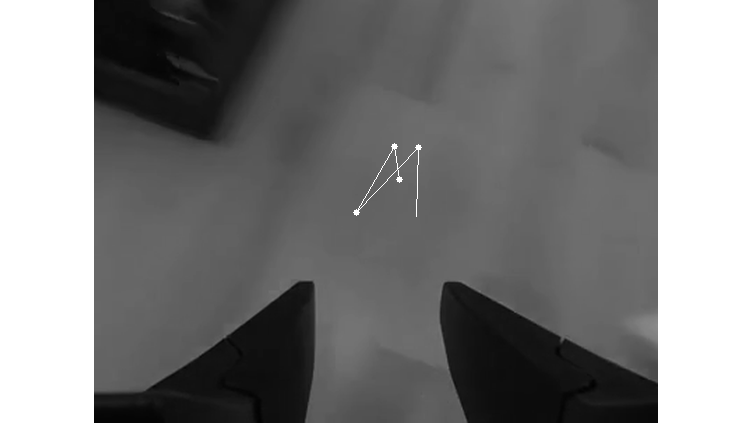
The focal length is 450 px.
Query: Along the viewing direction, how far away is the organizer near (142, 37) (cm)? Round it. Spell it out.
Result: twenty-one centimetres
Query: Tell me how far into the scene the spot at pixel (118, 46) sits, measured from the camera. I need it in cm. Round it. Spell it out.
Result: twenty-one centimetres
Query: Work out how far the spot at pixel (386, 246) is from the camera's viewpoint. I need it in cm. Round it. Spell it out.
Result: twenty-four centimetres
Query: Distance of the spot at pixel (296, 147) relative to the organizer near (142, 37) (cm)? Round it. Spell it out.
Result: nine centimetres
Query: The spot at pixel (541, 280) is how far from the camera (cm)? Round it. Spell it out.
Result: twenty-five centimetres
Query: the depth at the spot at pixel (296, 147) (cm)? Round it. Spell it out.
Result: twenty-five centimetres
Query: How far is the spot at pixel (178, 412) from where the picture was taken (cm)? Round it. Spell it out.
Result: three centimetres
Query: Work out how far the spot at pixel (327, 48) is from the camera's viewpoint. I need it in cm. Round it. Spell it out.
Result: twenty-eight centimetres
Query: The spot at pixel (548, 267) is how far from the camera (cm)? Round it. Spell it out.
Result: twenty-six centimetres
